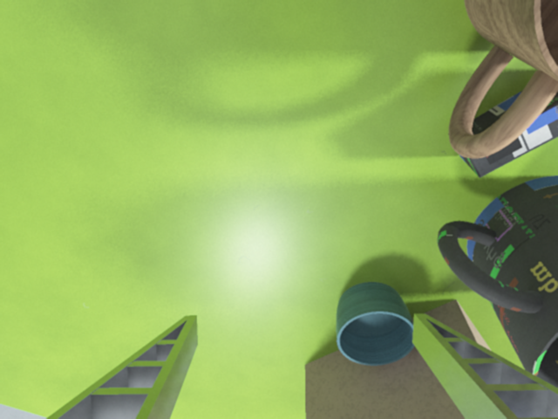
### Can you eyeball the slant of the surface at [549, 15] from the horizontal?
0°

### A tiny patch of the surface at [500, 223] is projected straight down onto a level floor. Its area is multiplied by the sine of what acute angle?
3°

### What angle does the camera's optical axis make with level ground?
59°

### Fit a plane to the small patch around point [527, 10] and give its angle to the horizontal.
87°

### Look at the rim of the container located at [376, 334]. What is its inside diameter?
2 inches

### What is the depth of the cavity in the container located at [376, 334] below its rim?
1 inch

